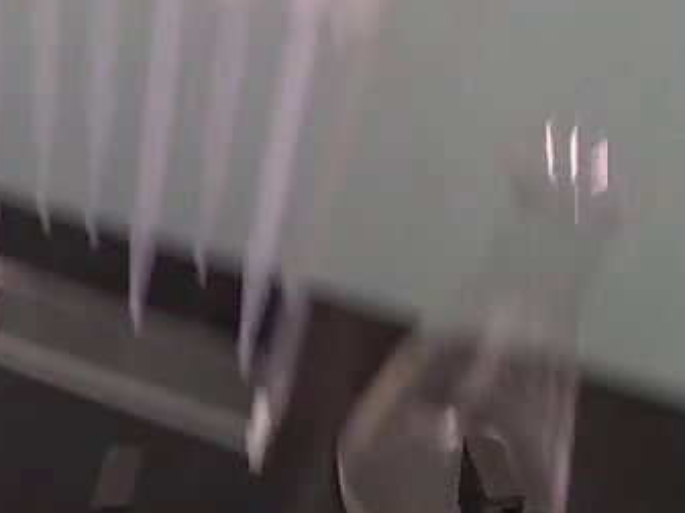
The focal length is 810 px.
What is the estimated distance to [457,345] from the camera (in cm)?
36.1

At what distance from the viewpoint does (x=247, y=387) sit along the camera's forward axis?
34.1cm

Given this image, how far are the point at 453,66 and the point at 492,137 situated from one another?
64 millimetres

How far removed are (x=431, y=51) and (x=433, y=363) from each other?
0.310 metres

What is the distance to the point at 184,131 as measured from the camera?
2.157 ft

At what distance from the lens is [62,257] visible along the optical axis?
384 mm

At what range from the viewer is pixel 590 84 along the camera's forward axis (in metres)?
0.594

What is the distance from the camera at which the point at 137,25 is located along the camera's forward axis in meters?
0.629

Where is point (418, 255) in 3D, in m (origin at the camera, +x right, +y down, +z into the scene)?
(0.063, -0.002, 0.698)

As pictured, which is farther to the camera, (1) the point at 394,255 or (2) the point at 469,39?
(1) the point at 394,255

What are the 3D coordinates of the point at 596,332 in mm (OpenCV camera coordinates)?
(212, 63, 709)

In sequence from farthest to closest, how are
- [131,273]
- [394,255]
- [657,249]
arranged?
[394,255] → [657,249] → [131,273]

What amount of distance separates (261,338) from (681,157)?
15.55 inches

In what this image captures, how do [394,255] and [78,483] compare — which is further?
[394,255]

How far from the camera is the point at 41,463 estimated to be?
0.951 ft

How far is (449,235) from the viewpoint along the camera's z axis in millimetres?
681

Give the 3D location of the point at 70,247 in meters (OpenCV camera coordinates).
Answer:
(-0.137, -0.004, 0.392)

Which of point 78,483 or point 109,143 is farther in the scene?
point 109,143

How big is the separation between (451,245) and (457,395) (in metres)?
0.342

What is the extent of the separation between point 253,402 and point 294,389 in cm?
2.2

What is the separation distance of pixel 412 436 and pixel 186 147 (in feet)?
1.313

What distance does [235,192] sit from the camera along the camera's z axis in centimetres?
67.4

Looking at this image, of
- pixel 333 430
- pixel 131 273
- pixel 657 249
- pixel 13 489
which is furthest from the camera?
pixel 657 249
